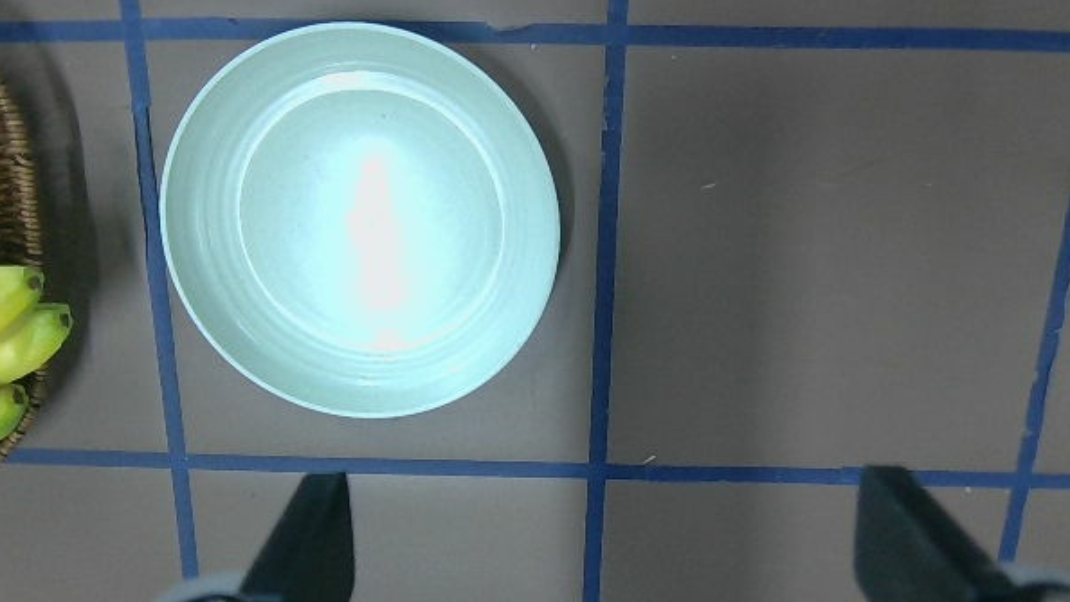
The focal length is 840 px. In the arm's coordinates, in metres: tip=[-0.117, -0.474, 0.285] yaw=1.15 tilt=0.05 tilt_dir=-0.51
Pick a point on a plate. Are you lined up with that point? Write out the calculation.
Plate: at (361, 217)
Where the gripper would land: (579, 215)
Gap right in the image ≈ -0.112 m
Gap up in the image ≈ 0.003 m
Image right, in the arm's axes = (cos(yaw), sin(yaw)) = (cos(1.15), sin(1.15)) = (0.408, 0.913)
Image up, in the arm's axes = (-sin(yaw), cos(yaw)) = (-0.913, 0.408)
Move = gap right × image right + gap up × image up = -0.112 × (0.408, 0.913) + 0.003 × (-0.913, 0.408) = (-0.048, -0.101) m
Target = tip + move = (-0.117, -0.474) + (-0.048, -0.101) = (-0.165, -0.575) m
Length of the move = √((-0.048)² + (-0.101)²) = 0.112 m
Lined up (within 0.02 m)? 0.112 ≥ 0.02, so no
